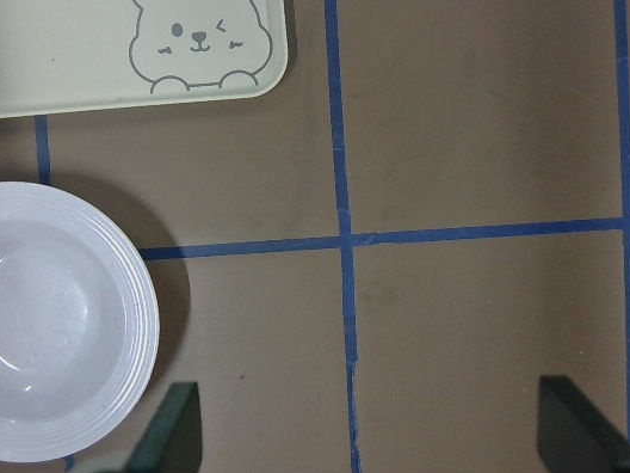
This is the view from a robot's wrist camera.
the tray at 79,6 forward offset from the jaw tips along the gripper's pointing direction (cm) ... 31.0
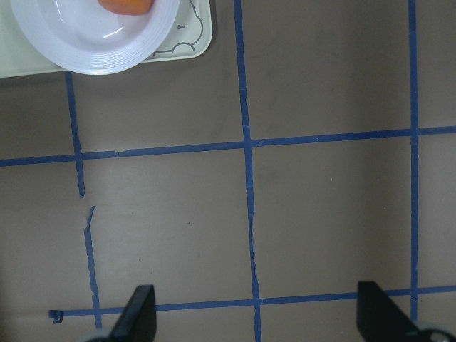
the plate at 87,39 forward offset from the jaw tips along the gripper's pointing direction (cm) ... 32.3
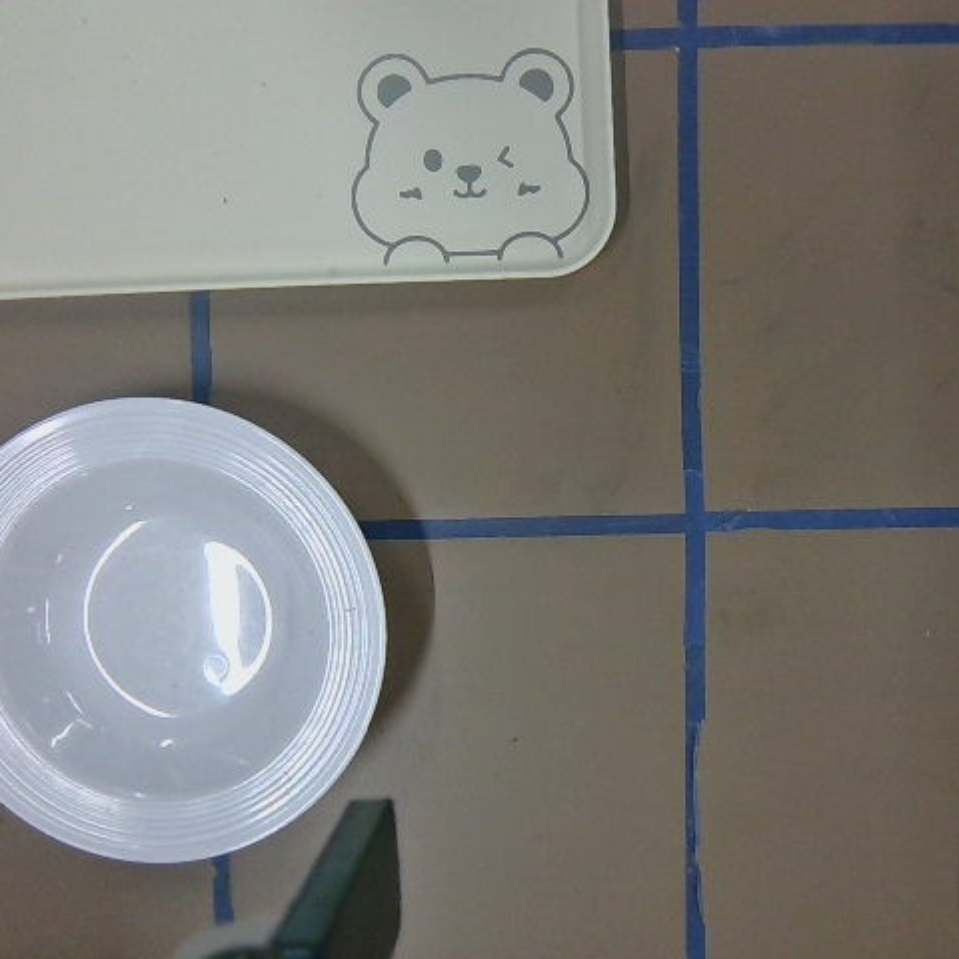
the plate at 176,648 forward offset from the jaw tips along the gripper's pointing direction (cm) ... 30.4
